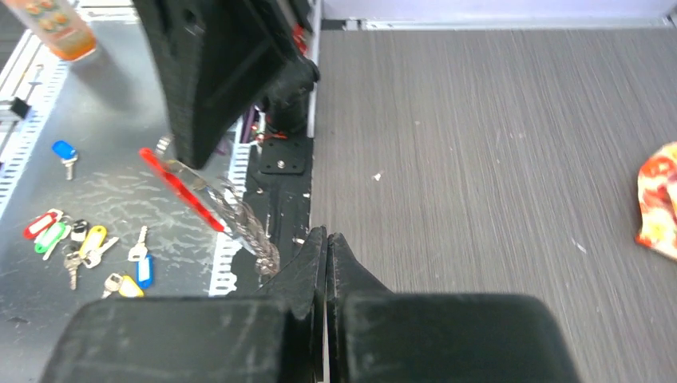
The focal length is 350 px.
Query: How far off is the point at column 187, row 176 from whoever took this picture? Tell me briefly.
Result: The point at column 187, row 176 lies at roughly 21.5 cm from the camera.
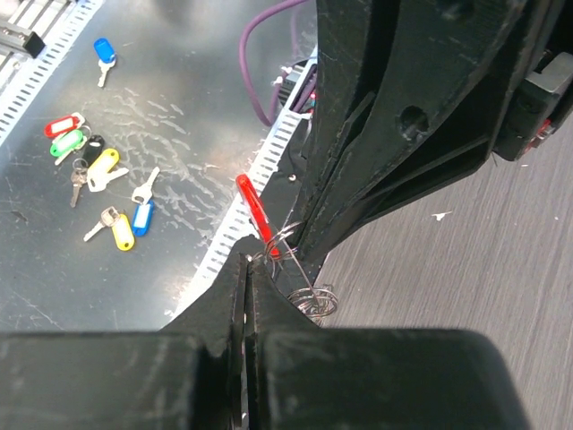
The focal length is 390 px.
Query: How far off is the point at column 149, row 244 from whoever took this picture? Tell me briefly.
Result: The point at column 149, row 244 lies at roughly 45.5 cm from the camera.
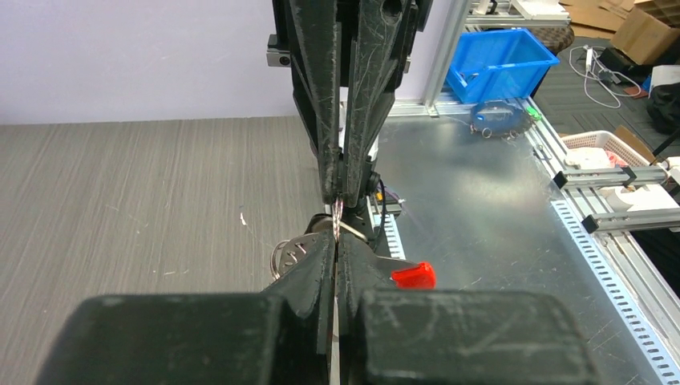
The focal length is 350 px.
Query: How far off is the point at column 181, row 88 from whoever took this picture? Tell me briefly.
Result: The point at column 181, row 88 lies at roughly 75.4 cm from the camera.
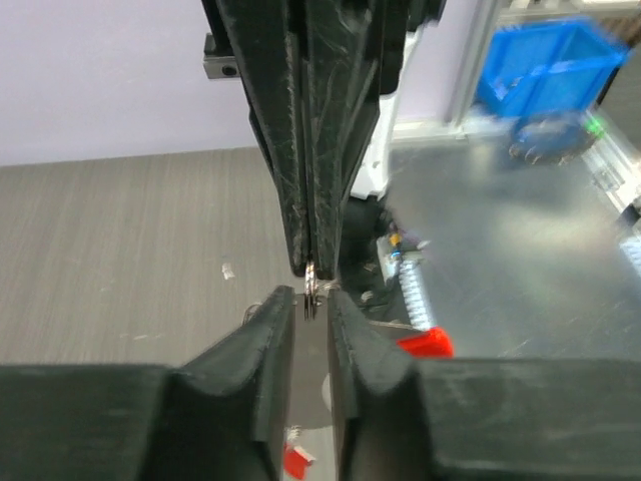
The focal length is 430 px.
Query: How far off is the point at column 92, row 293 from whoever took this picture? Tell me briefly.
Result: The point at column 92, row 293 lies at roughly 62.4 cm from the camera.
